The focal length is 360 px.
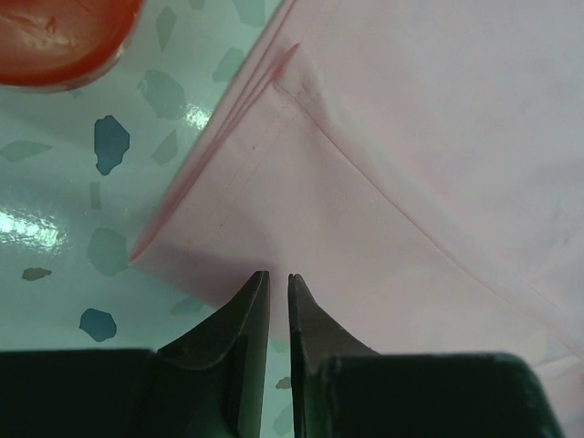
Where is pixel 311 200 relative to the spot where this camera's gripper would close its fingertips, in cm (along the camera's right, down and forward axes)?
(1.5, -3.5, 2.1)

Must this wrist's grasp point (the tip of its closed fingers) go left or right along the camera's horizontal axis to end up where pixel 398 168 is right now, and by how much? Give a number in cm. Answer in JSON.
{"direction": "right", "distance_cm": 6.1}

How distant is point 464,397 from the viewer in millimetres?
31

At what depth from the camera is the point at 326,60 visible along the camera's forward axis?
16.0cm

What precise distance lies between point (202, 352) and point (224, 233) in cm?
9.0

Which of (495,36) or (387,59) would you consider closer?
(387,59)

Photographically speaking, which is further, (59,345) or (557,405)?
(557,405)

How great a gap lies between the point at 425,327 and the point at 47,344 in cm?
19.9

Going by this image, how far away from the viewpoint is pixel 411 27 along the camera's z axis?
0.570 ft

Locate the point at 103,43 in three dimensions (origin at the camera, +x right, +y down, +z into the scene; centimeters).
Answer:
(-3.4, -3.1, 6.1)

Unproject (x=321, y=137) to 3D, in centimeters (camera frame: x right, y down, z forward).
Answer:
(1.1, -3.9, 16.4)

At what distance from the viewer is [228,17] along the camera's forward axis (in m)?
0.140

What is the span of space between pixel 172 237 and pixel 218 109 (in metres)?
0.056

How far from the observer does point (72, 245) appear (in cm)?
13.5

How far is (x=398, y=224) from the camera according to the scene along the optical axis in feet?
0.642

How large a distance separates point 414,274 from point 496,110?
10.8 centimetres

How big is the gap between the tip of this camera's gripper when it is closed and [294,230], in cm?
3.0

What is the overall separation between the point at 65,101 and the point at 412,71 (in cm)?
15.5

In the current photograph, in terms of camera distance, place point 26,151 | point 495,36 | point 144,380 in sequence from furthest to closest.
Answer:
point 495,36
point 26,151
point 144,380

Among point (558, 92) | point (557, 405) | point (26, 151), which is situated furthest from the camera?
point (557, 405)

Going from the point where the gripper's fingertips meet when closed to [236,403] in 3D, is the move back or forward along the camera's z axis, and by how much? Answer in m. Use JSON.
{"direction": "back", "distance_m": 0.079}

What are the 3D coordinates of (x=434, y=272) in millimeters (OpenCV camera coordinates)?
(83, 31, 216)

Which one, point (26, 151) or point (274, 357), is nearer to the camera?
point (26, 151)

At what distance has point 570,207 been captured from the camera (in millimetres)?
258

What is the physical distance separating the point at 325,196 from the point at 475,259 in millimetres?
122

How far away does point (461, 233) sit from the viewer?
21.8 cm

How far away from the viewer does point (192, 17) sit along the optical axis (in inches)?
5.31
